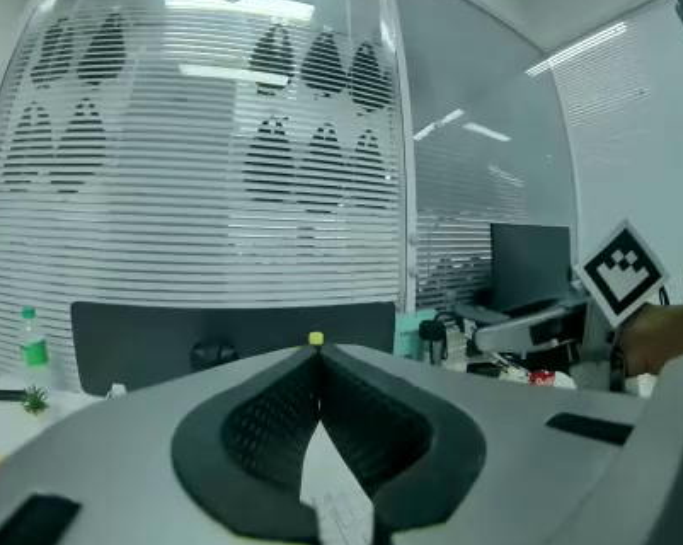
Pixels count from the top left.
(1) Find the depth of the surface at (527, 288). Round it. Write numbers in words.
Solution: Seventy-six centimetres
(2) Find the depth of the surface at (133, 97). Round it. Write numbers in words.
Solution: Forty-three centimetres
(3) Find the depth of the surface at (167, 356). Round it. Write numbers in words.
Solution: Forty-nine centimetres
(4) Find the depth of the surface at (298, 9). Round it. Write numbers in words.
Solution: Fifty-five centimetres
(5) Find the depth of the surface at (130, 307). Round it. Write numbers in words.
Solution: Forty-five centimetres
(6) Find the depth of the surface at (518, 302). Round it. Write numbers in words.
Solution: Seventy-four centimetres
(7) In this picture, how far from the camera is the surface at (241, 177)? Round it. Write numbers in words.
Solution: Fifty-eight centimetres
